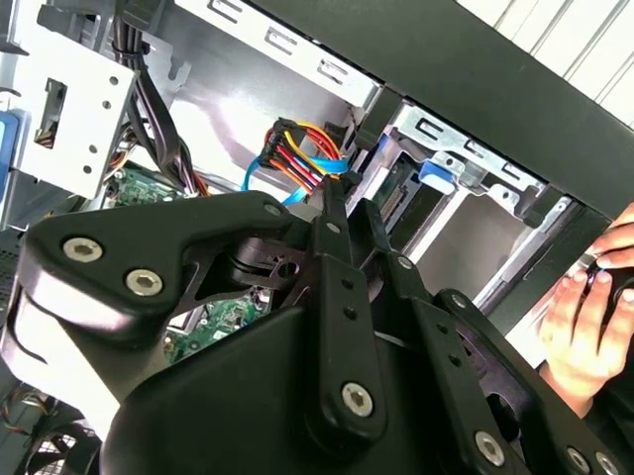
Input: Is point column 157, row 329 nearer the camera than point column 161, row 37, or is it the reverse?
Output: Point column 157, row 329
Input: Which of point column 61, row 165 and point column 20, row 442 is at the greater distance from the camera?
Output: Point column 20, row 442
Input: Compute the depth of point column 51, row 261 in camera coordinates. Roughly is fine.
Output: 0.06 m
